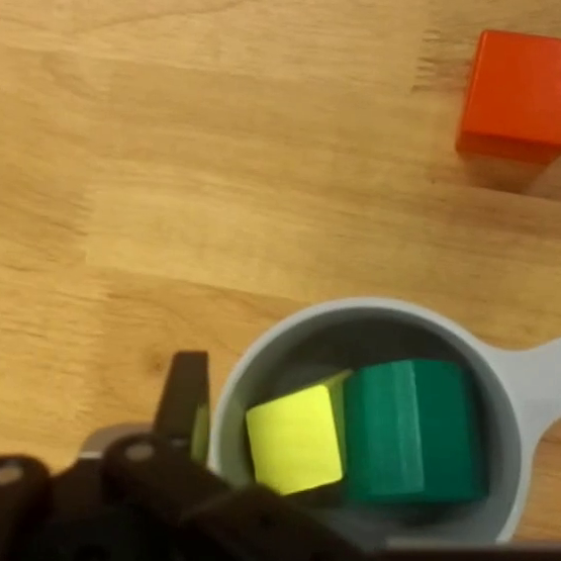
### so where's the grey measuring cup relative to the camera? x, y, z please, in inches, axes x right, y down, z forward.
(2.8, 0.9, 7.6)

